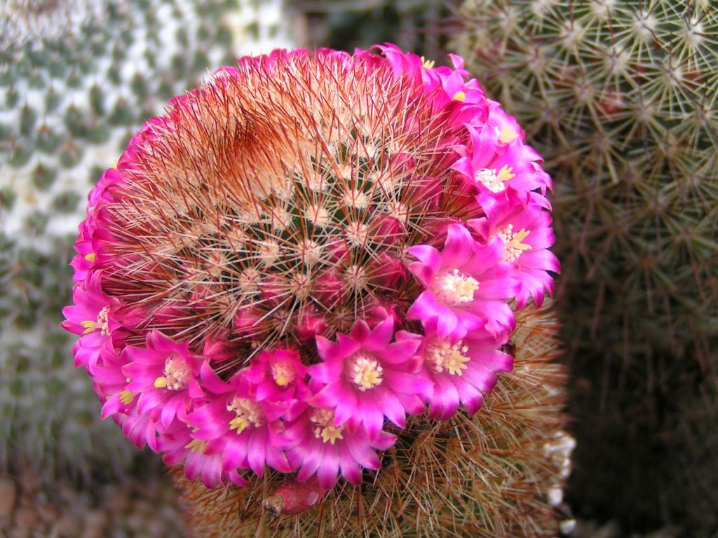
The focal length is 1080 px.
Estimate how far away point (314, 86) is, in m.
0.19
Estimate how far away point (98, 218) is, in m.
0.19
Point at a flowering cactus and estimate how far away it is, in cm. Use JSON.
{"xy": [308, 267], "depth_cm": 17.1}
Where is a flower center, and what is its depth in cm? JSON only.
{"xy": [455, 287], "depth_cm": 16.9}
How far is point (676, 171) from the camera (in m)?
0.22
